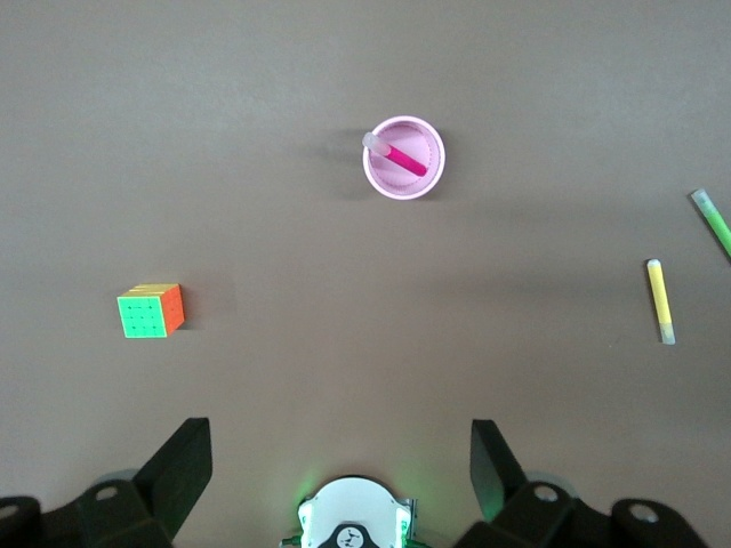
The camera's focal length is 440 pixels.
Measured from the camera, the point at (354, 430) is 69.4cm away.
Measured from the camera, the point at (238, 422) is 70.0cm away.
Measured from the camera, the point at (330, 106) is 56.0cm away.
Measured from the camera, the point at (592, 512) is 10.7cm away.
Measured from the camera, the point at (38, 111) is 57.6cm away.
Measured from the camera, the point at (403, 397) is 67.4cm away.
Measured from the camera, the point at (308, 273) is 62.4cm away.
